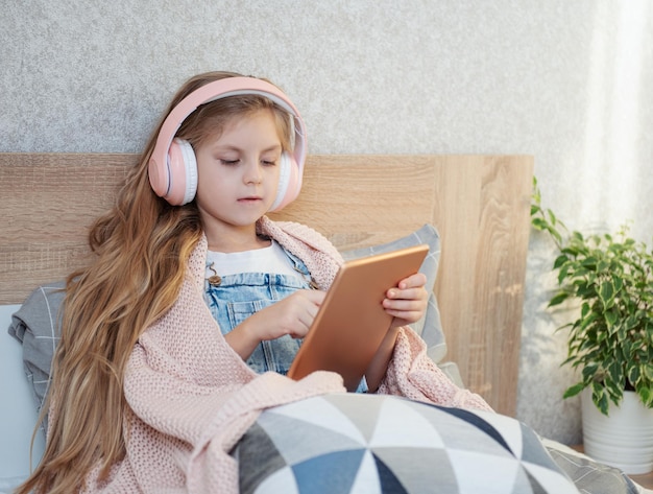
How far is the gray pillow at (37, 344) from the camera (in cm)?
135.1
